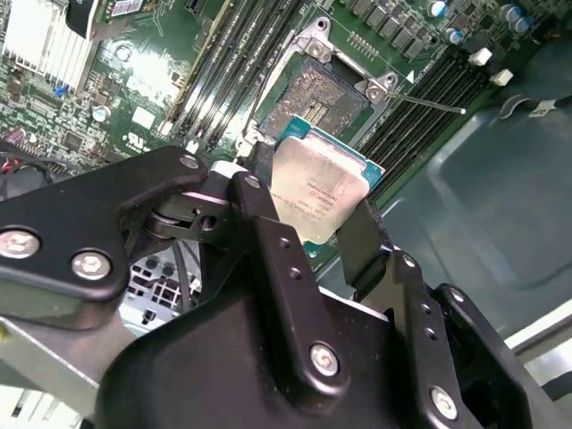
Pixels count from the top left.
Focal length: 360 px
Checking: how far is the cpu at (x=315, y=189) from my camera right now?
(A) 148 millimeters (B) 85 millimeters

(A)

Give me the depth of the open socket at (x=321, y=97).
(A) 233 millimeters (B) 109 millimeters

(A)

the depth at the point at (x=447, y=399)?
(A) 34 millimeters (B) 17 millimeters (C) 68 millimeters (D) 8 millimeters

(C)

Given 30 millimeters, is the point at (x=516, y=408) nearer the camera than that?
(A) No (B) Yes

(A)

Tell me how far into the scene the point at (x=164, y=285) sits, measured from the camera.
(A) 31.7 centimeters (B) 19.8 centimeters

(A)

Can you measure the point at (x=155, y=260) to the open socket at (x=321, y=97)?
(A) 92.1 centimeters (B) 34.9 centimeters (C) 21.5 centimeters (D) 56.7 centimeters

(C)

